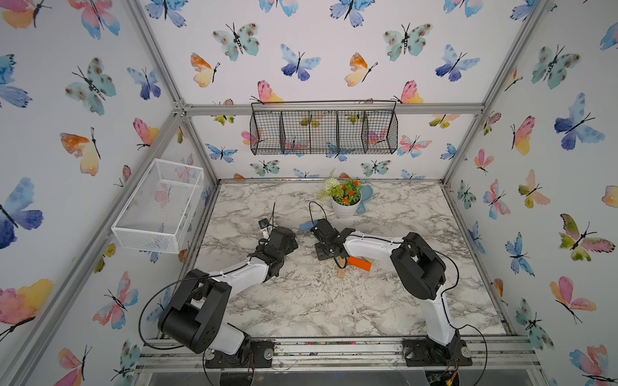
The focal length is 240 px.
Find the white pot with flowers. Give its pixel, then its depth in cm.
(346, 195), 99.1 cm
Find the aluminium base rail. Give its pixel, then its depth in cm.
(303, 351), 76.4 cm
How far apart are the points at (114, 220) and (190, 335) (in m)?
0.377
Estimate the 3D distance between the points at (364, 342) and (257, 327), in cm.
35.6
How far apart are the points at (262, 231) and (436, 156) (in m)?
0.894
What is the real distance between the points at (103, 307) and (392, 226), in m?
1.003
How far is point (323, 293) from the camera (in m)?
0.878
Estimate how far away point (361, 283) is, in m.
0.906
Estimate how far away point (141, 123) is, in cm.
78.6
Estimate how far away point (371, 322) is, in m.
0.819
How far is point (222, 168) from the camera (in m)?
1.203
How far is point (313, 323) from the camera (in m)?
0.820
